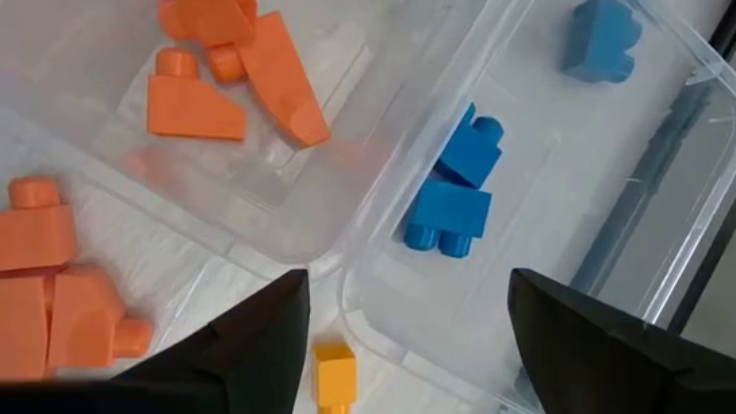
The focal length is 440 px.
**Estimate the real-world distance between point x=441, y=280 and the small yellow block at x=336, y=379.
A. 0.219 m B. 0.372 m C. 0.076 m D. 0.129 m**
D.

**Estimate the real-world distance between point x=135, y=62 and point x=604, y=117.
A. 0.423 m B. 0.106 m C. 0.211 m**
A.

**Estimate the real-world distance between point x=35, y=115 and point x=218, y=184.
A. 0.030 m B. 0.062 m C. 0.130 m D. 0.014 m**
C.

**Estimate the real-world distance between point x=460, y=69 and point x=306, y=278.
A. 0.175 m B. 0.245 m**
A.

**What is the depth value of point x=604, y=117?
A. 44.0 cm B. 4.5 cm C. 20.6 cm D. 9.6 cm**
A.

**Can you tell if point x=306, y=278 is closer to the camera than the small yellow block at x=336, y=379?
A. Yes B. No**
A.

